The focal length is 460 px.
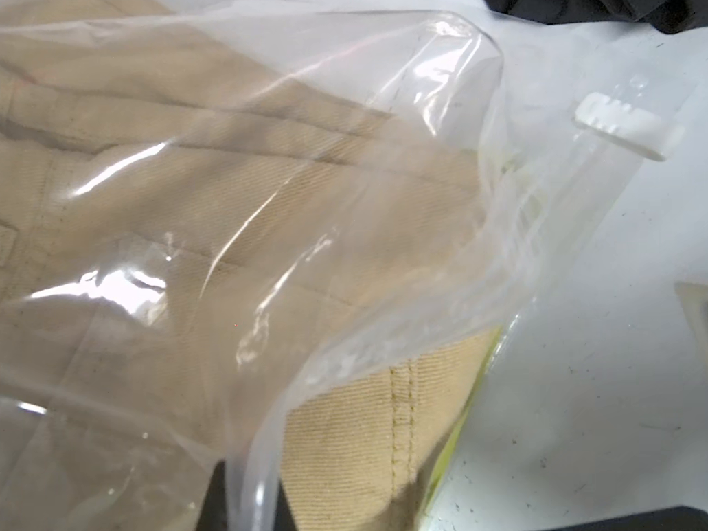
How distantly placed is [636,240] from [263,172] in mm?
193

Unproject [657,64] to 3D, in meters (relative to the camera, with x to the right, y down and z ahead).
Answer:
(0.155, -0.101, 0.283)

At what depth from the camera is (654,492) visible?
0.821ft

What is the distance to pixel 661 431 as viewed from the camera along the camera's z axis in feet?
0.835

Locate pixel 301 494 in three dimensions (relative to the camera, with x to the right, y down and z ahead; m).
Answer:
(-0.019, 0.069, 0.158)

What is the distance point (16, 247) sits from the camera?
0.482 feet

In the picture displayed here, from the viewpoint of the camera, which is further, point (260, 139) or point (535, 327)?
point (535, 327)

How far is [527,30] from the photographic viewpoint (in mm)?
275

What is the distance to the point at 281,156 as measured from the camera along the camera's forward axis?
0.568ft

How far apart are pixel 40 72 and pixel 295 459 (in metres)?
0.168

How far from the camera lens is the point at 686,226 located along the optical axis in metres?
0.271

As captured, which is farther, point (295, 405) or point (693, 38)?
point (693, 38)

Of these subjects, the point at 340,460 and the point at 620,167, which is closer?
the point at 340,460

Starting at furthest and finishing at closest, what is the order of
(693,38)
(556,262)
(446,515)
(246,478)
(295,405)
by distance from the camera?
(693,38) → (556,262) → (446,515) → (295,405) → (246,478)

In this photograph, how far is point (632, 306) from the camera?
10.28 inches

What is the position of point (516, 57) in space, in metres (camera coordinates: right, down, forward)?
(0.084, -0.107, 0.271)

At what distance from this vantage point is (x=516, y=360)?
0.250 meters

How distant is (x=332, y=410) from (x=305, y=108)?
0.351ft

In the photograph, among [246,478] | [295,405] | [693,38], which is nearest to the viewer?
[246,478]

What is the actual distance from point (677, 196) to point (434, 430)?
18.4 cm

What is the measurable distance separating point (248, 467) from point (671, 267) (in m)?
0.247

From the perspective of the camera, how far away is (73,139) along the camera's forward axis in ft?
0.506

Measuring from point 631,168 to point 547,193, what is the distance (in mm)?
45
